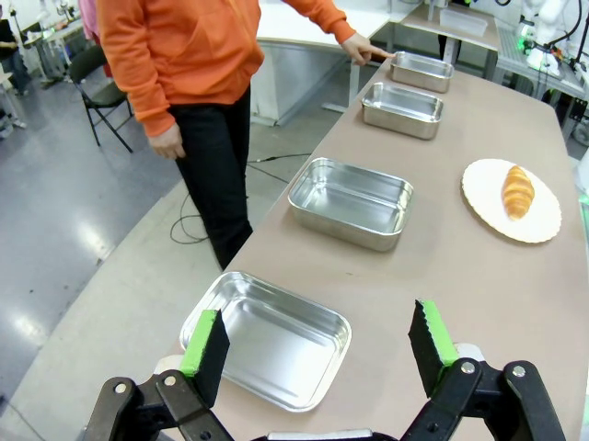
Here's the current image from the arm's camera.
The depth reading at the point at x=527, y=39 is 1239 mm.
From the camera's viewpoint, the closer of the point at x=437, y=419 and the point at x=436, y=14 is the point at x=437, y=419.
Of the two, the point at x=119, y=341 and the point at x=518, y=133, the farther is the point at x=119, y=341.
